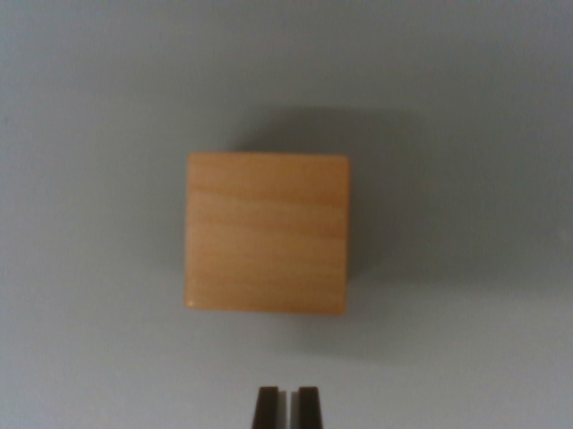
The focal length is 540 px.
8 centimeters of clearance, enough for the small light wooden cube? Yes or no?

Yes.

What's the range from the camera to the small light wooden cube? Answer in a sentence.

Judging by eye, the small light wooden cube is 14.8 centimeters from the camera.

